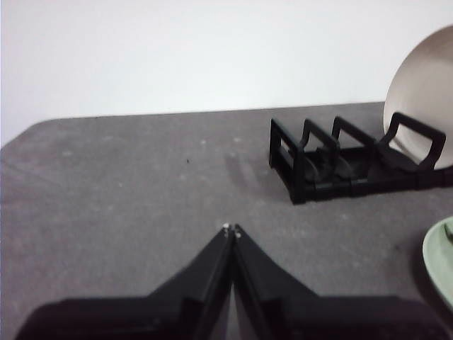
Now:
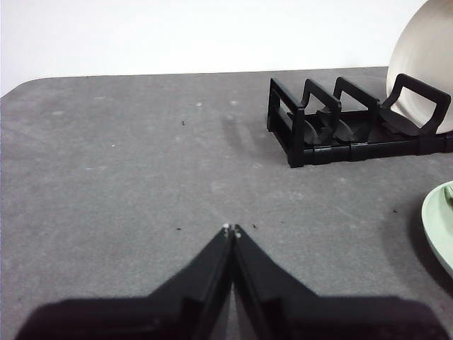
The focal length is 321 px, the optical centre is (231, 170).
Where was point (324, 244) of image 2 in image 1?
[328, 283]
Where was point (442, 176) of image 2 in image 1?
[442, 211]
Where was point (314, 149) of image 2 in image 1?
[315, 186]
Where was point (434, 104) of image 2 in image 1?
[431, 140]
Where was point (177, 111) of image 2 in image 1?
[182, 149]
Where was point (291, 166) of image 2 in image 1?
[294, 203]
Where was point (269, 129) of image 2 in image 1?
[271, 166]
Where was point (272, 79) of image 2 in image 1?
[272, 119]
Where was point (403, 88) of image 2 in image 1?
[400, 124]
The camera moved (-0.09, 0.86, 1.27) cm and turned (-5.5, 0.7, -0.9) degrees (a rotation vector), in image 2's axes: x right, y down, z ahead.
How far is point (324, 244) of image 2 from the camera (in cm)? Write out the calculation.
In image 1: (328, 283)
Lens distortion: small
Corrected for the turn = (328, 283) rotated by (5.5, -0.7, 0.9) degrees = (320, 250)
Parallax in y = 250 − 244 = 6 px, too small to triangulate
Depth by eye ≈ 29.4 cm
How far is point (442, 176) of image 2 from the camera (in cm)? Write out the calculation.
In image 1: (442, 211)
Lens distortion: small
Corrected for the turn = (442, 211) rotated by (5.5, -0.7, 0.9) degrees = (434, 183)
Parallax in x = 434 − 442 = -8 px, too small to triangulate
Depth by eye ≈ 38.6 cm
